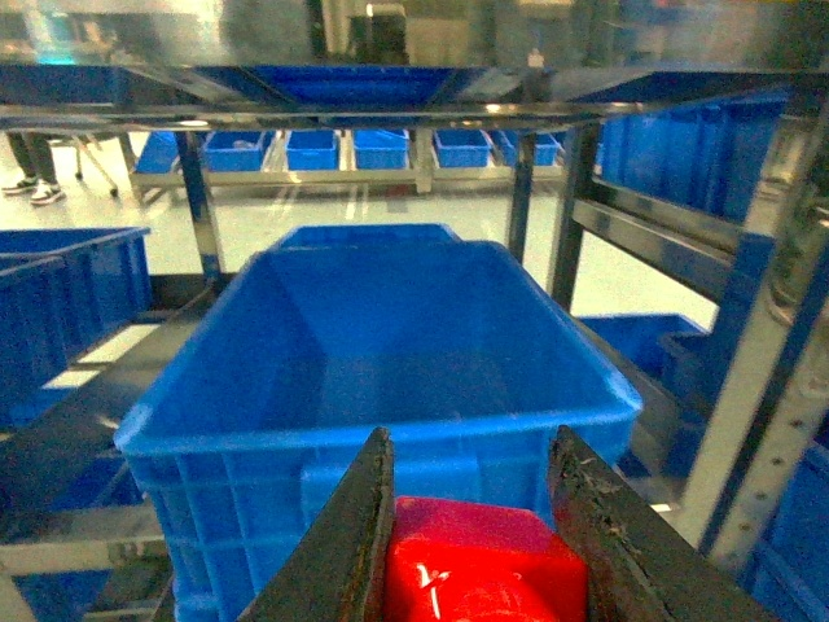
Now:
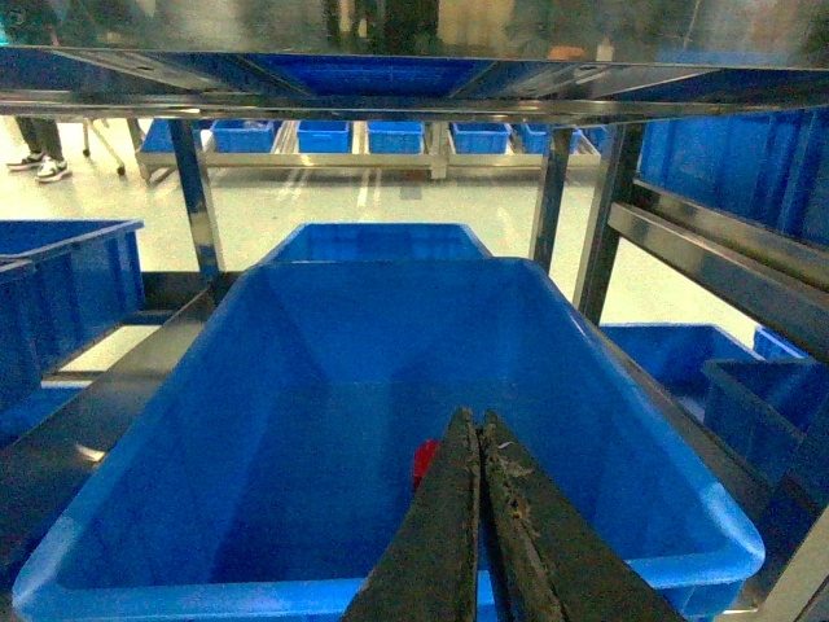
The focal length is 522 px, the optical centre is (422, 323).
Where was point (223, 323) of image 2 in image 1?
[236, 295]
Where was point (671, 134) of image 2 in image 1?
[625, 138]
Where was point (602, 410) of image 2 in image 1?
[548, 345]
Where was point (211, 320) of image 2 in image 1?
[226, 292]
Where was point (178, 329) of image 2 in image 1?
[181, 323]
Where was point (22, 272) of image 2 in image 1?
[55, 266]
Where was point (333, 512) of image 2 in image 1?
hidden
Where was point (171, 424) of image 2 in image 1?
[205, 358]
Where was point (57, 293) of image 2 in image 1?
[79, 288]
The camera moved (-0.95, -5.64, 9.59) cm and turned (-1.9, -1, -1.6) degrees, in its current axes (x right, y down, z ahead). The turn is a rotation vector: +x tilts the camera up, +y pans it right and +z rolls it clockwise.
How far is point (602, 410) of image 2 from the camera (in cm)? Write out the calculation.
In image 1: (548, 345)
Lens distortion: small
Corrected for the turn = (548, 345) rotated by (1.9, 1, 1.6) degrees = (557, 331)
Parallax in y = 331 - 410 = -79 px
Pixels from centre = 331 - 323 = 8 px
Depth = (focal length * move down - pixels from centre * move ahead) / parallax = (522 * (-5.64) - 8 * 9.59) / (-79) = (-2944.08 - 76.72) / (-79) = -3020.8 / (-79) = 38.2 cm
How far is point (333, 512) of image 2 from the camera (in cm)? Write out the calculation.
In image 1: hidden, so can't triangulate
Estimated depth ≈ 48.0 cm
